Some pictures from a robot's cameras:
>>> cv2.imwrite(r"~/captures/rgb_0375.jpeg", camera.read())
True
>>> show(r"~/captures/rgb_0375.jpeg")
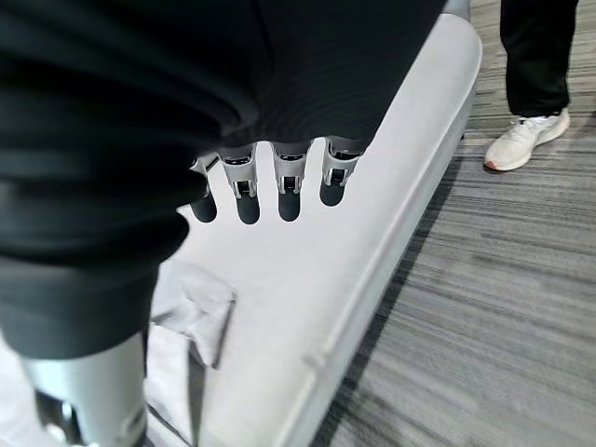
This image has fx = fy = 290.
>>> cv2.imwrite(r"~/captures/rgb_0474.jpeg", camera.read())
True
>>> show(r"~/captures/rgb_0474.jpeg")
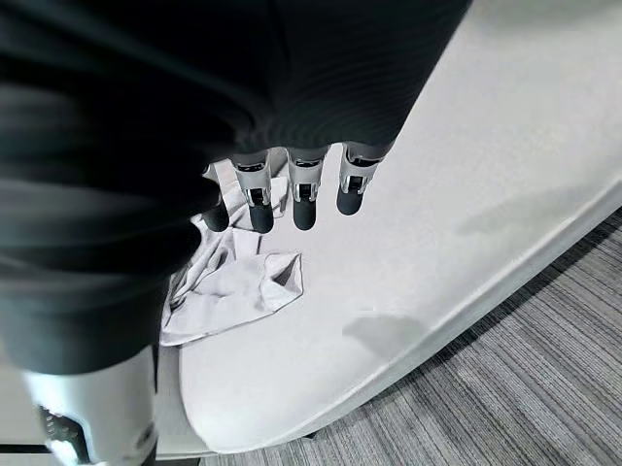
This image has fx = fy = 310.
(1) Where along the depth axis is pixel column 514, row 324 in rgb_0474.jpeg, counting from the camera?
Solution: around 55.6cm
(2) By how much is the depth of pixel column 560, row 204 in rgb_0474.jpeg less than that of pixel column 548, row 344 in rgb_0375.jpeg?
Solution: 25.8cm
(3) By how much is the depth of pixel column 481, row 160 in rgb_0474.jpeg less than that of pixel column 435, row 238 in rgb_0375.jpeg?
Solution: 43.4cm
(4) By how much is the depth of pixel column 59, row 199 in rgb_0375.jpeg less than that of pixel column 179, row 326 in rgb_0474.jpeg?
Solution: 44.8cm
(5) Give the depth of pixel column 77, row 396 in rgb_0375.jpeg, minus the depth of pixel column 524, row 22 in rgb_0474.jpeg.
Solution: -22.7cm
